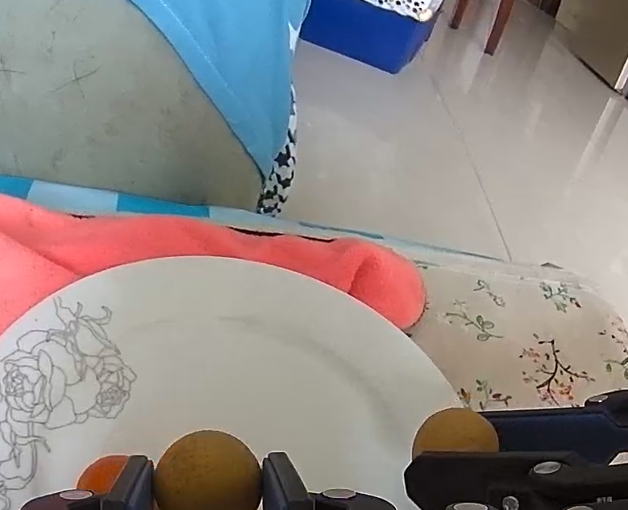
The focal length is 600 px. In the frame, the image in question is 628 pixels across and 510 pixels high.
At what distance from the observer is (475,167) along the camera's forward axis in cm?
137.1

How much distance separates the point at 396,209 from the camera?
3.634 feet

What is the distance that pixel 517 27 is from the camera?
3.135 m

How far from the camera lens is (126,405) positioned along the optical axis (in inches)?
8.43

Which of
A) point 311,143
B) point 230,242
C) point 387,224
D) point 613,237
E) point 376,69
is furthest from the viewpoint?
point 376,69

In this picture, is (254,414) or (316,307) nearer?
(254,414)

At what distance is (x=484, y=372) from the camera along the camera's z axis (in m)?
0.308

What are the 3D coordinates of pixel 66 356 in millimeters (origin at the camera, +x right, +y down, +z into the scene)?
(-95, 38, 215)

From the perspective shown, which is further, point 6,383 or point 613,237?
point 613,237

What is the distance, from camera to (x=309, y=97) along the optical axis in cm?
142.0

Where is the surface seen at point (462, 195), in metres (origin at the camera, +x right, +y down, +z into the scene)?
(0.312, -0.127, 1.233)

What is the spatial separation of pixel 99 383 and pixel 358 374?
0.109 meters

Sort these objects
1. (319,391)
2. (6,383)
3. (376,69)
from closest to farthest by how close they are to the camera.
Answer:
1. (6,383)
2. (319,391)
3. (376,69)

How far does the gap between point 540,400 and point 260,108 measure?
225 mm

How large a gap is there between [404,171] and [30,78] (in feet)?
3.275

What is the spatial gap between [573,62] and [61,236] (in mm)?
3284

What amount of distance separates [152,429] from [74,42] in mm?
218

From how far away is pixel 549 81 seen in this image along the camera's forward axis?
7.706ft

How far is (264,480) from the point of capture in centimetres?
13.5

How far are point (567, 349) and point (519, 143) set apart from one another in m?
1.384

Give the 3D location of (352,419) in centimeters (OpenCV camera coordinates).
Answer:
(1.7, 6.7, 24.3)

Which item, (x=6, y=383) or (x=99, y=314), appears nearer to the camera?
(x=6, y=383)

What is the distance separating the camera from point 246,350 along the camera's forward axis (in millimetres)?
252
